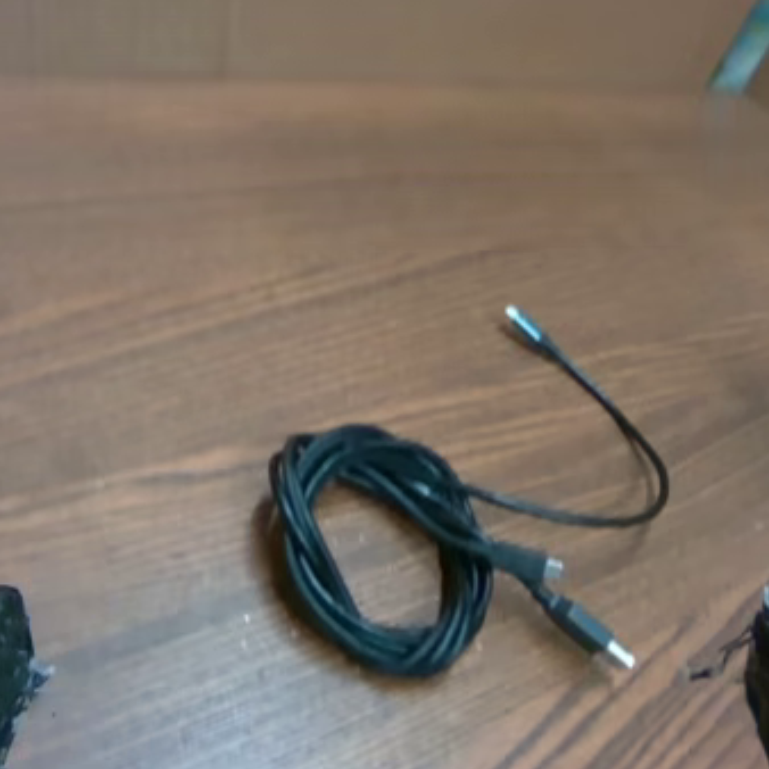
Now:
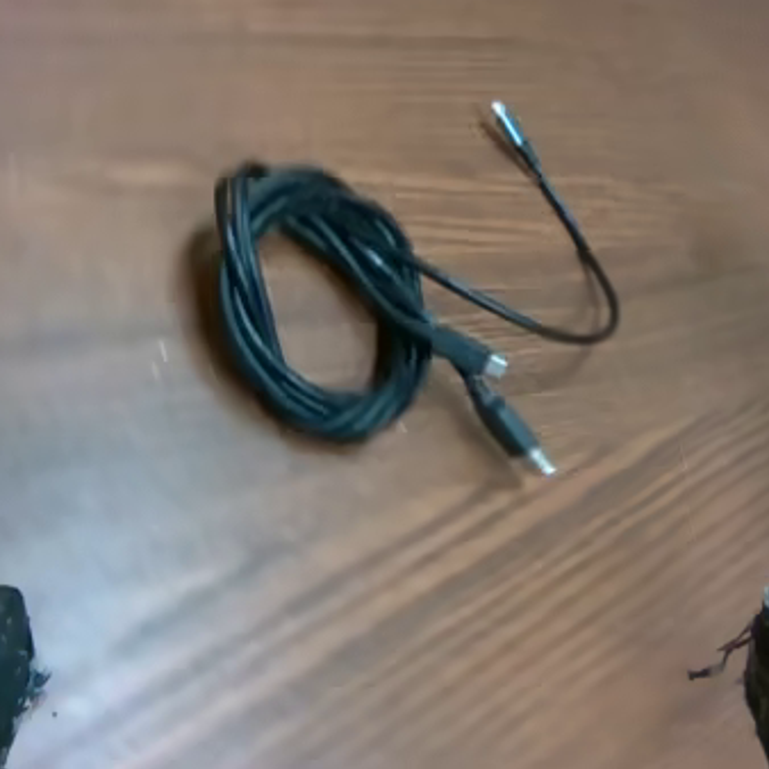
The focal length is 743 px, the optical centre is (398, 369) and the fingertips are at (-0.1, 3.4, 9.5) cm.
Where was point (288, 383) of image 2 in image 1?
[362, 632]
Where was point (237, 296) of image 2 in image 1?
[303, 561]
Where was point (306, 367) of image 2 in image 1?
[378, 608]
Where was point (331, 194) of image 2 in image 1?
[373, 444]
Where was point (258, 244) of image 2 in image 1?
[315, 503]
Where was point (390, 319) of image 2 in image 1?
[447, 543]
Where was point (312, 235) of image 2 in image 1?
[363, 481]
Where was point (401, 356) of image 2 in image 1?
[463, 577]
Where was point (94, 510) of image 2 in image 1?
out of view
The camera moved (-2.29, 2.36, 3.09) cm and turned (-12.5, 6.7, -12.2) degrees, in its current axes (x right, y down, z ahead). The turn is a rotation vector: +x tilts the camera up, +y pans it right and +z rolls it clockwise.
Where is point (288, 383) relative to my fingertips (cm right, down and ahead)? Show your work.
Match in image 1: (362, 632)
Lens distortion: small
Corrected for the turn = (362, 632) rotated by (12.5, -6.7, 12.2) degrees = (242, 442)
Parallax in y = 442 − 383 = 59 px
Pixels from centre = 442 − 369 = 73 px
Depth = (focal length × move down − pixels from centre × move ahead) ÷ parallax = (743 × 2.36 − 73 × 3.09) ÷ 59 = (1753.48 − 225.57) ÷ 59 = 1527.91 ÷ 59 = 25.9 cm
Right of the camera = (x − centre x) × depth ÷ focal length = (288 − 398) × 25.9 ÷ 743 = -3.8 cm
Down from the camera = (y − centre y) × depth ÷ focal length = (383 − 369) × 25.9 ÷ 743 = 0.5 cm
Offset = (right, down, depth) − fingertips = (-3.8, 0.5, 25.9) − (-0.1, 3.4, 9.5) = (-3.7, -2.9, 16.4) cm
Between the fingers? no
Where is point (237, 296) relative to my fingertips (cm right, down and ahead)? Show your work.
Match in image 1: (303, 561)
Lens distortion: small
Corrected for the turn = (303, 561) rotated by (12.5, -6.7, 12.2) degrees = (196, 365)
Parallax in y = 365 − 296 = 69 px
Pixels from centre = 365 − 369 = -4 px
Depth = (focal length × move down − pixels from centre × move ahead) ÷ parallax = (743 × 2.36 − (-4) × 3.09) ÷ 69 = (1753.48 − (-12.36)) ÷ 69 = 1765.84 ÷ 69 = 25.6 cm
Right of the camera = (x − centre x) × depth ÷ focal length = (237 − 398) × 25.6 ÷ 743 = -5.5 cm
Down from the camera = (y − centre y) × depth ÷ focal length = (296 − 369) × 25.6 ÷ 743 = -2.5 cm
Offset = (right, down, depth) − fingertips = (-5.5, -2.5, 25.6) − (-0.1, 3.4, 9.5) = (-5.4, -5.9, 16.1) cm
Between the fingers? no
